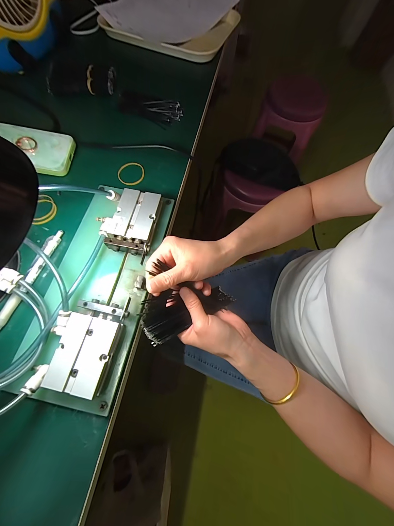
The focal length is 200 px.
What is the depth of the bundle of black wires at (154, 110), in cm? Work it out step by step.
Endpoints: (118, 101), (183, 116)
Physical size ≈ 12.7 cm
Size in the image = sqrt((183 - 118)^2 + (116 - 101)^2) = 67 px
Distance = focal length * physical size / size in the image = 200 * 12.7 / 67 = 37.9 cm
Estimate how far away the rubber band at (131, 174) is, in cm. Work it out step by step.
Endpoints: (117, 174), (144, 174)
Physical size ≈ 4.6 cm
Size in the image = 144 - 117 = 27 px
Distance = focal length * physical size / size in the image = 200 * 4.6 / 27 = 34.1 cm
